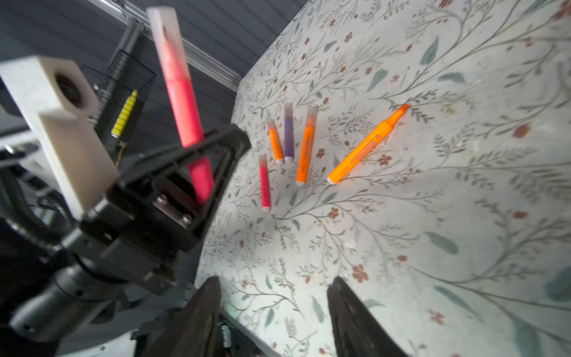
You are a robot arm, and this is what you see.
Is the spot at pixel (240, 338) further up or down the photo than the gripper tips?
In the photo, the spot at pixel (240, 338) appears further down.

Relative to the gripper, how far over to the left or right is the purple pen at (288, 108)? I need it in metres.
0.034 m right or so.

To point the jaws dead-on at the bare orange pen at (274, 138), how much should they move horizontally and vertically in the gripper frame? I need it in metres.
It's 0.003 m right and 0.042 m down in the gripper's frame.

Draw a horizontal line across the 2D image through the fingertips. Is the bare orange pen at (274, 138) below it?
No.

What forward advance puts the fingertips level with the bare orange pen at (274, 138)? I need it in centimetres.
35.9 cm ahead.

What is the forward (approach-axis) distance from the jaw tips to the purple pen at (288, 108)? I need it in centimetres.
37.8 cm along the approach axis.

